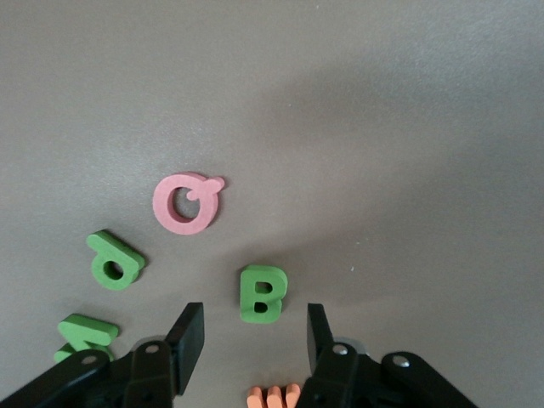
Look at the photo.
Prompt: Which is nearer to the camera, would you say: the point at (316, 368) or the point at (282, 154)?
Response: the point at (316, 368)

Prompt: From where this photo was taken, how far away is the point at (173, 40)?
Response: 15.8 centimeters

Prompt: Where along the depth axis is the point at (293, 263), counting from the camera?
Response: 18.0 centimeters

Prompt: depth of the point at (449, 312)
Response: 18.2 centimeters

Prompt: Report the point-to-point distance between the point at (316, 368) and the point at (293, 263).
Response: 8.1 centimeters

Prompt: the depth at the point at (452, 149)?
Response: 16.3 centimeters

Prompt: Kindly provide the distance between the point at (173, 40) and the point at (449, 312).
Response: 20.3 centimeters

